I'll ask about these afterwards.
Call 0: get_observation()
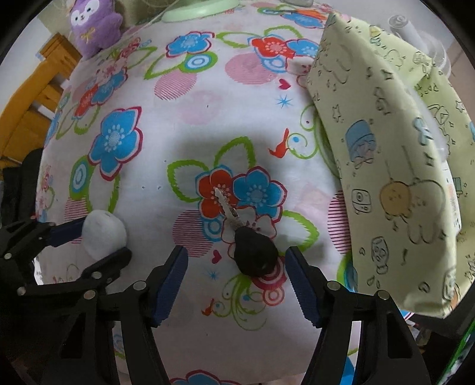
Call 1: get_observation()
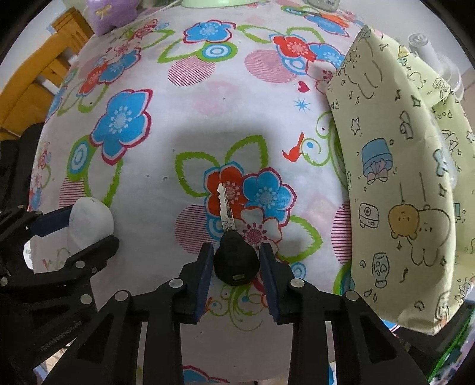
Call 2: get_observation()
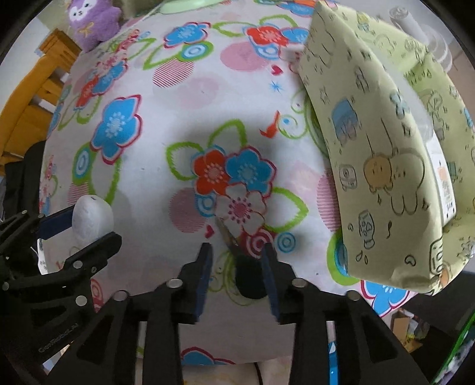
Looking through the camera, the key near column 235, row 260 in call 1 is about 107 mm away.
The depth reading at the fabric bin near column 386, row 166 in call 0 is 71 mm.
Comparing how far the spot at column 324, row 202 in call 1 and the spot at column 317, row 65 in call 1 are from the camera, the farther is the spot at column 317, row 65 in call 1.
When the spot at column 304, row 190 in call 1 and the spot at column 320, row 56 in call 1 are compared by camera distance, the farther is the spot at column 320, row 56 in call 1.
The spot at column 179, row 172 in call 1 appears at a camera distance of 143 mm.
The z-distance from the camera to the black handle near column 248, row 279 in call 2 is 140 mm.
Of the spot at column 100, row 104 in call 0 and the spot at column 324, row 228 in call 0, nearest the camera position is the spot at column 324, row 228 in call 0.
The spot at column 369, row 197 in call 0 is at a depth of 93 mm.
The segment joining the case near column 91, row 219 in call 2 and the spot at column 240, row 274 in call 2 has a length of 128 mm.
